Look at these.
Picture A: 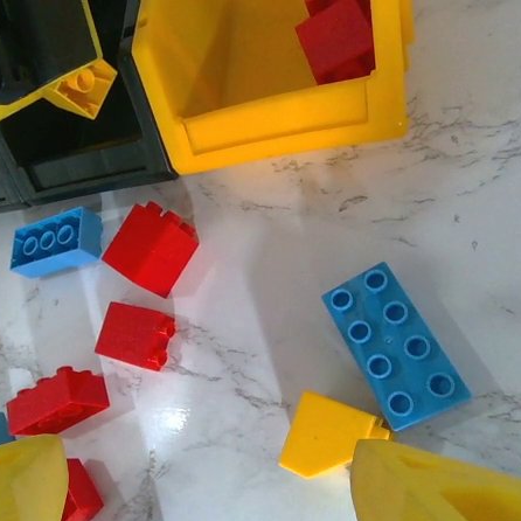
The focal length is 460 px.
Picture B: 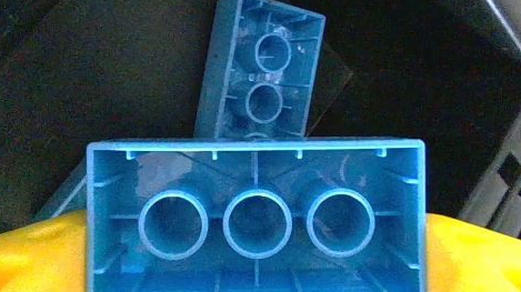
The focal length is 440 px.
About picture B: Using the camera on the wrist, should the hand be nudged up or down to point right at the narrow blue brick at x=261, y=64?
up
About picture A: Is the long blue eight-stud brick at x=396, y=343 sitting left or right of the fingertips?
right
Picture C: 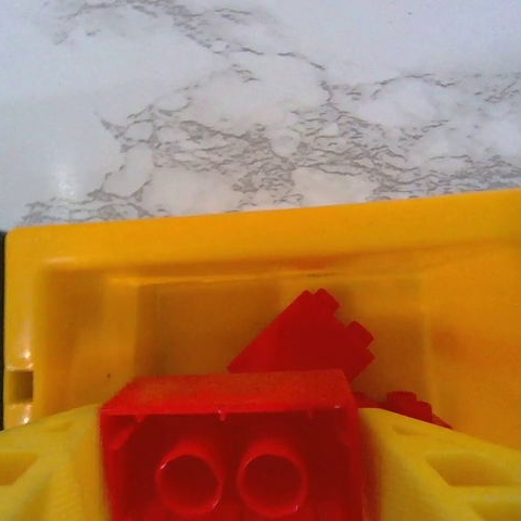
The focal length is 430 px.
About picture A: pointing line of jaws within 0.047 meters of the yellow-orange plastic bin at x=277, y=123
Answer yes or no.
no
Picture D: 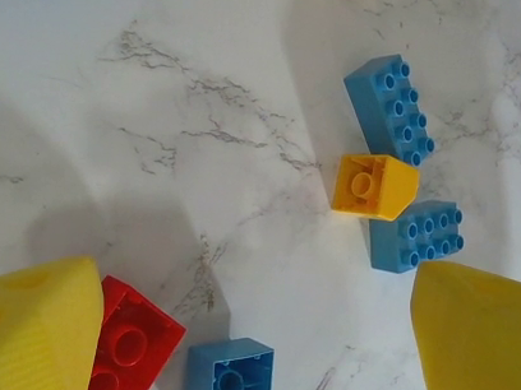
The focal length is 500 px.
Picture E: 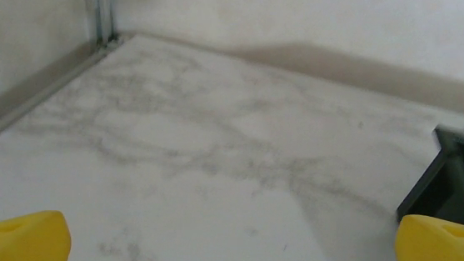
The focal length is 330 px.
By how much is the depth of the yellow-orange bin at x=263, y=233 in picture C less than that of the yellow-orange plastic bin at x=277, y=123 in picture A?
0.135 meters
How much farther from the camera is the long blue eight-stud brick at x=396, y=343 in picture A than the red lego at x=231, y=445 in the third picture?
0.103 meters
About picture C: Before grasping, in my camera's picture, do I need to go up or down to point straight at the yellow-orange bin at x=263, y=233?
up
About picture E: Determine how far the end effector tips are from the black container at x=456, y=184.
approximately 0.185 meters
